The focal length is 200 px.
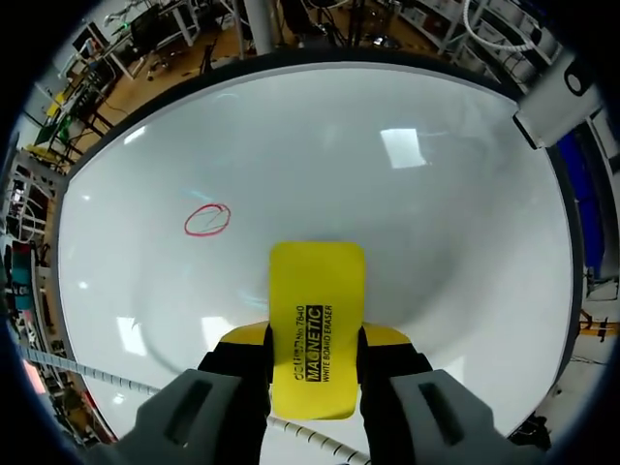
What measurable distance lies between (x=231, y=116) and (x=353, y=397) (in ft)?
0.730

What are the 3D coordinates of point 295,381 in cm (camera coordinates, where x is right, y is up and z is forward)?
(-0.9, -7.2, 8.4)

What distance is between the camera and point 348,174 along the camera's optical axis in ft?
0.446

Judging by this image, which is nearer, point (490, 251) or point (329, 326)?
point (329, 326)

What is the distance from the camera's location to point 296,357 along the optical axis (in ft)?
0.282

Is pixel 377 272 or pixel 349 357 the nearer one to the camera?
pixel 349 357

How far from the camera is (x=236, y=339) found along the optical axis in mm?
77

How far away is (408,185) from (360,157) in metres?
0.040

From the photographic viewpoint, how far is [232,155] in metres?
0.140

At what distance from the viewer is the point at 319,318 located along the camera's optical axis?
89 millimetres

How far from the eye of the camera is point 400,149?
0.456ft

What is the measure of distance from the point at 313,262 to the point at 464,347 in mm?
146

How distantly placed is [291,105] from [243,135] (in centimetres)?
4.8

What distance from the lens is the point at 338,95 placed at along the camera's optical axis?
149mm

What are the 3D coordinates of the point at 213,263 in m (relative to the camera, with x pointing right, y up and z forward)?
(-0.070, -0.018, 0.128)

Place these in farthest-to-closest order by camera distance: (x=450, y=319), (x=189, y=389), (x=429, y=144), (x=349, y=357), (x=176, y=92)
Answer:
(x=176, y=92), (x=429, y=144), (x=450, y=319), (x=349, y=357), (x=189, y=389)

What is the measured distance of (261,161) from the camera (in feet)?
0.455

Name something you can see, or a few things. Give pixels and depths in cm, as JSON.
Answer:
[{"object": "eraser", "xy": [316, 325], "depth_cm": 8.9}]
